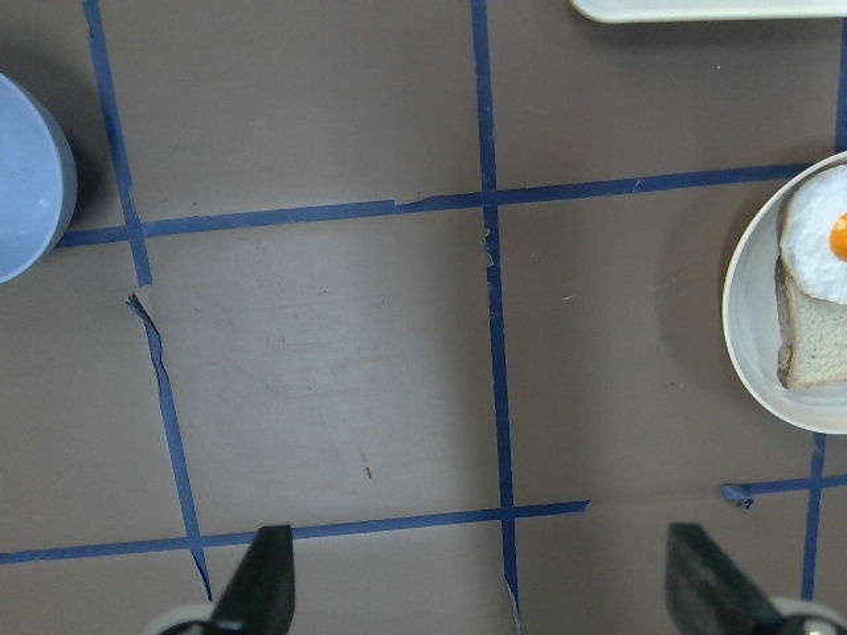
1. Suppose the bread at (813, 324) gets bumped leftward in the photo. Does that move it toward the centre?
Yes.
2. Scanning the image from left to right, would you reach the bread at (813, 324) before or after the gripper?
After.
